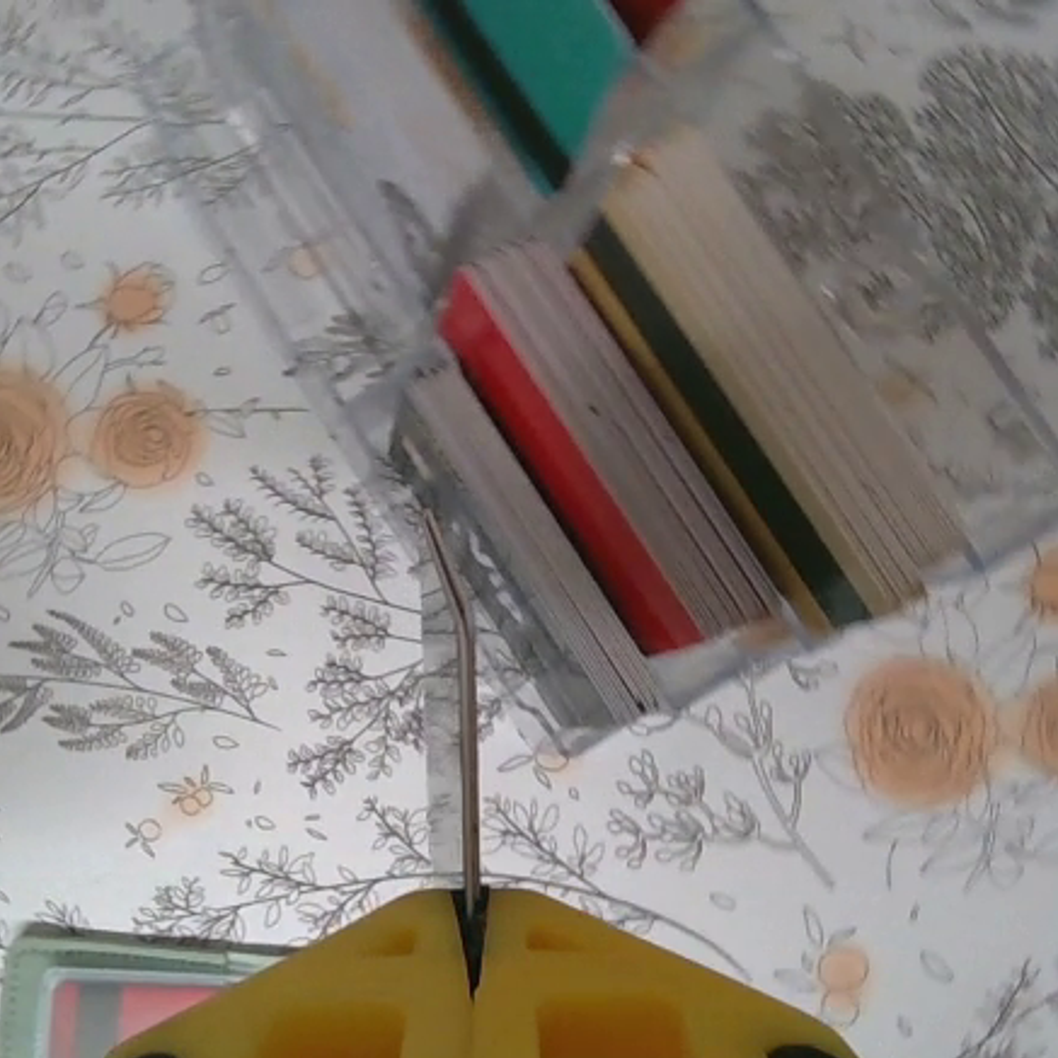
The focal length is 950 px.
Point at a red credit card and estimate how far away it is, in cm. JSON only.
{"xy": [642, 599], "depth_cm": 18.6}
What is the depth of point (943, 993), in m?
0.245
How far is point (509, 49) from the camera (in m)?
0.181
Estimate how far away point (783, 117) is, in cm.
25.9
